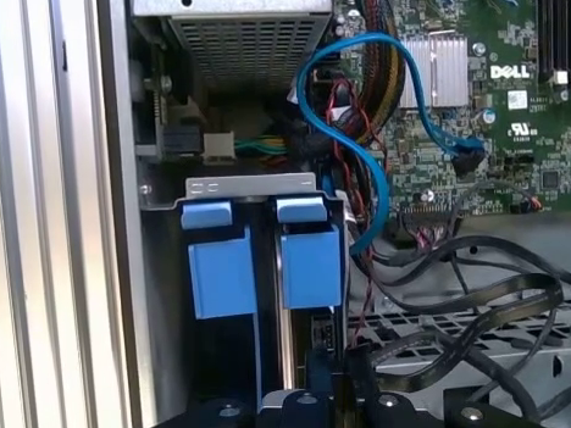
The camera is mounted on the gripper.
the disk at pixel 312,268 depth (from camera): 16.7 cm.
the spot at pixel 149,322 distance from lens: 15.6 cm.
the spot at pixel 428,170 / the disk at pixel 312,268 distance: 16.9 cm.
